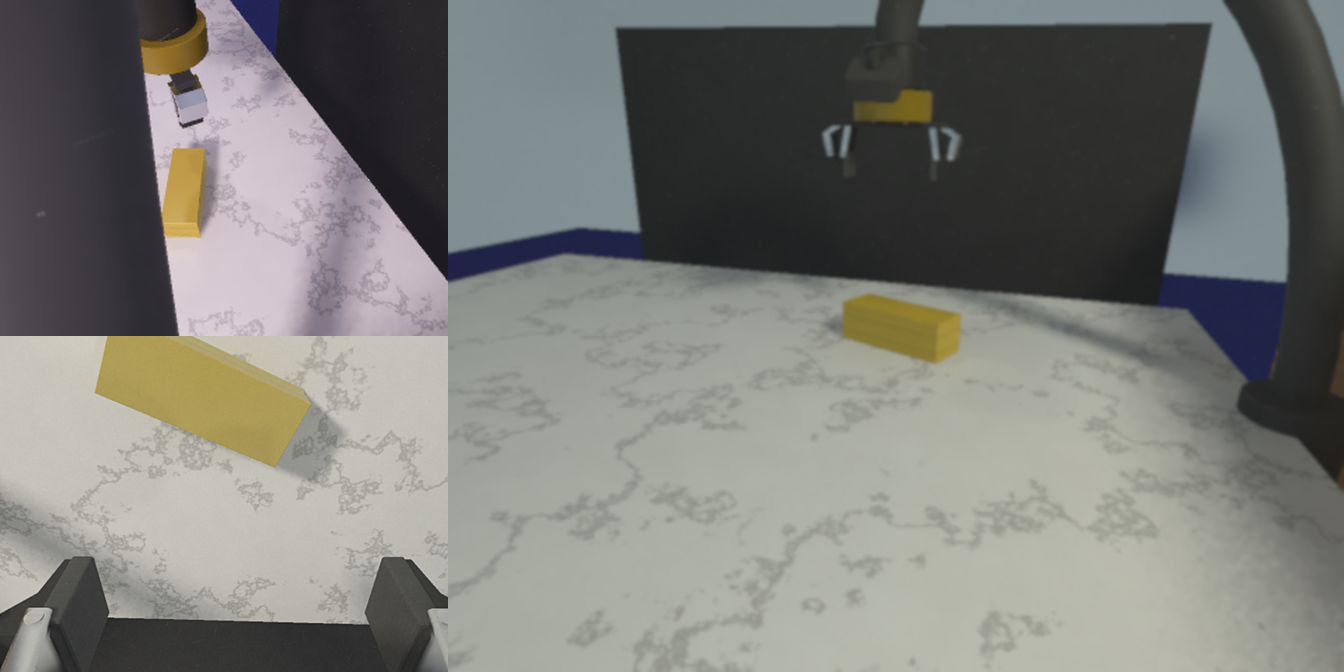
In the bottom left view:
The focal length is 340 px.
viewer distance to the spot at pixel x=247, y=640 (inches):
25.6
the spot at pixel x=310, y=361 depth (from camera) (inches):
9.8
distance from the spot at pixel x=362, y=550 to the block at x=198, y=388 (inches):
9.3
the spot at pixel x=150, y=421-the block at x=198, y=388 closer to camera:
block at x=198, y=388
